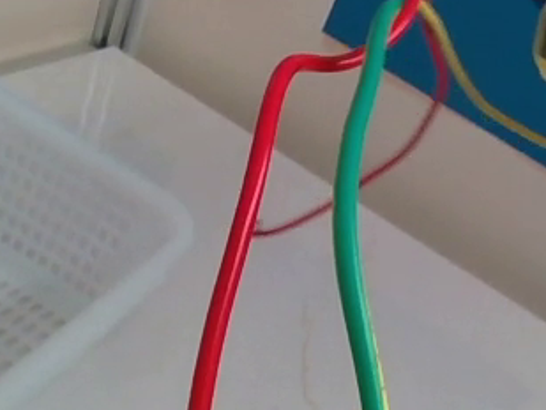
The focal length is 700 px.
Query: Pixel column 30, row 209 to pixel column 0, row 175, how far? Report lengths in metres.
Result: 0.03 metres
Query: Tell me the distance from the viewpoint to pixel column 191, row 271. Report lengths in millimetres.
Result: 575 millimetres
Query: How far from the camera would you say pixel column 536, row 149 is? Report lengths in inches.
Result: 27 inches
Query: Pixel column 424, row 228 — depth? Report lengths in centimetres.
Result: 77 centimetres
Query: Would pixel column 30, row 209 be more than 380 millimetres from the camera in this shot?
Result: yes
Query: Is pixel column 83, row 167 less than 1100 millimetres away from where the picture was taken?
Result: yes
